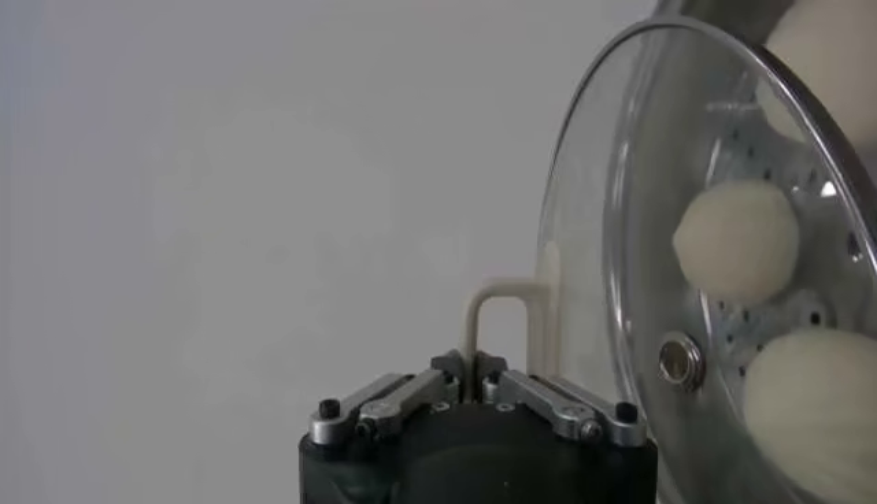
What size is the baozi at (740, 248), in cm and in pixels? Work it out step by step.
Real size ~ 6.8 cm
Edge pixels: (715, 187), (763, 302)
Size in the image = sqrt((763 - 715)**2 + (302 - 187)**2) = 125 px
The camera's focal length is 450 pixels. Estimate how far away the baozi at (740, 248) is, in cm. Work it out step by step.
Distance = focal length * real size / size in the image = 450 * 6.8 / 125 = 24.5 cm
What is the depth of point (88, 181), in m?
0.515
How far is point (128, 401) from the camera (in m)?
0.527
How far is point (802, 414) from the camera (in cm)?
19.0
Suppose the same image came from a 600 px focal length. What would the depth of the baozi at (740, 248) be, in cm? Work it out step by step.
Distance = focal length * real size / size in the image = 600 * 6.8 / 125 = 32.6 cm
